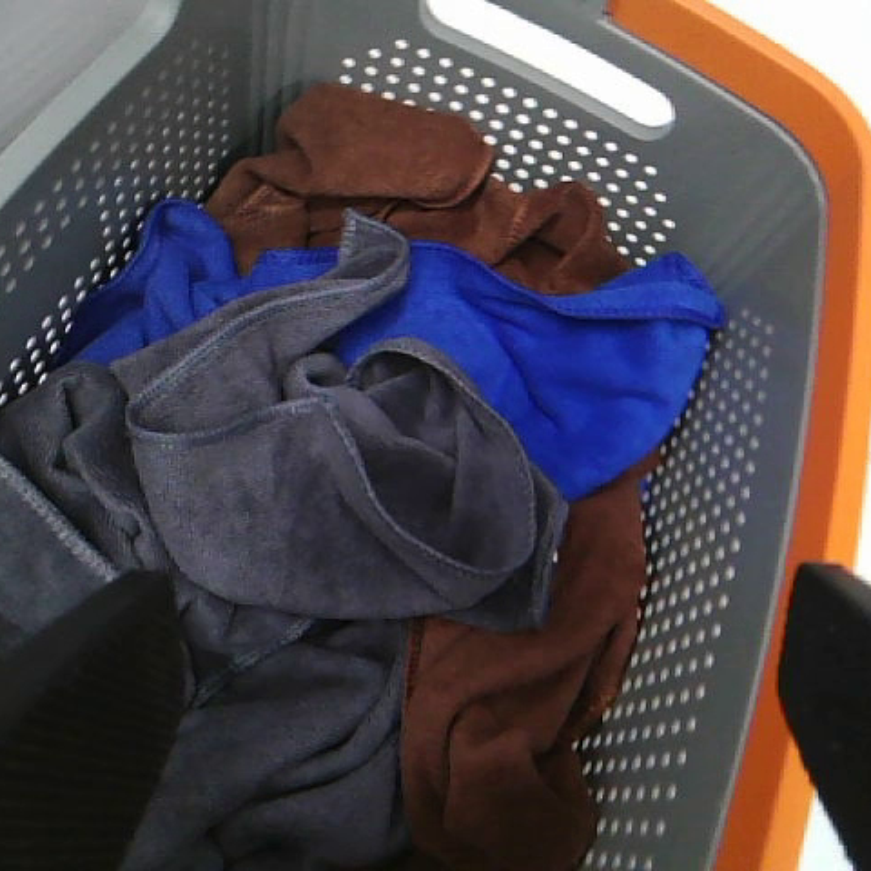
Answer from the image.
Q1. Sideways move to line up with the blue cloth near (590, 372), please. A rough figure will do. Spell it out.
A1. Right: five centimetres

Q2. tcp to the blue cloth near (590, 372) along the approach axis, how far
A rough figure will do. Spell it out.
A2. Twenty-seven centimetres

